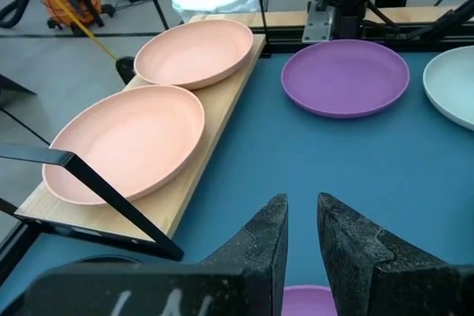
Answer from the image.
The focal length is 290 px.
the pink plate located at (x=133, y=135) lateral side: left
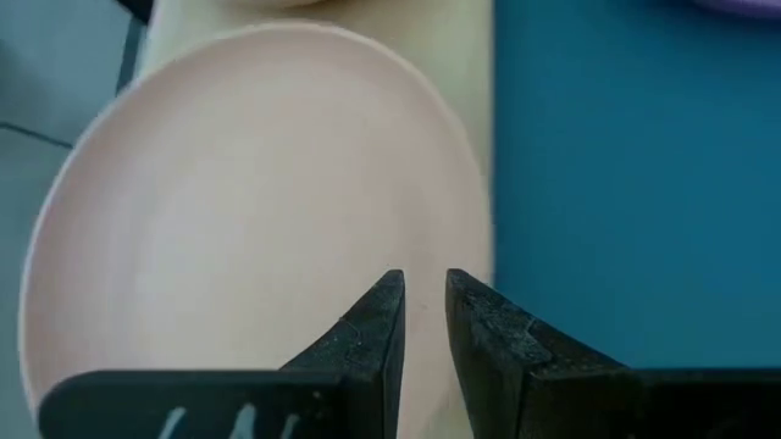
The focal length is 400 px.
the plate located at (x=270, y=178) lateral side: left
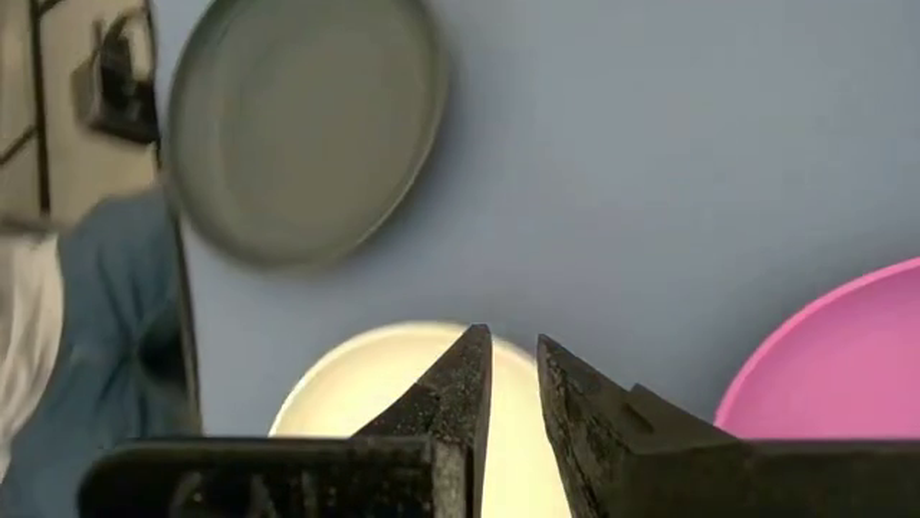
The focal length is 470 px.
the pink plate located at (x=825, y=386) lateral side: right
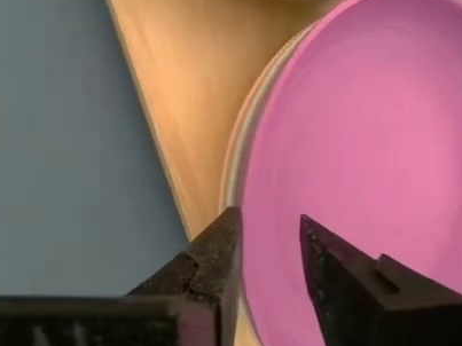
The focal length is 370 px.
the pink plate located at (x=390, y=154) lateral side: right
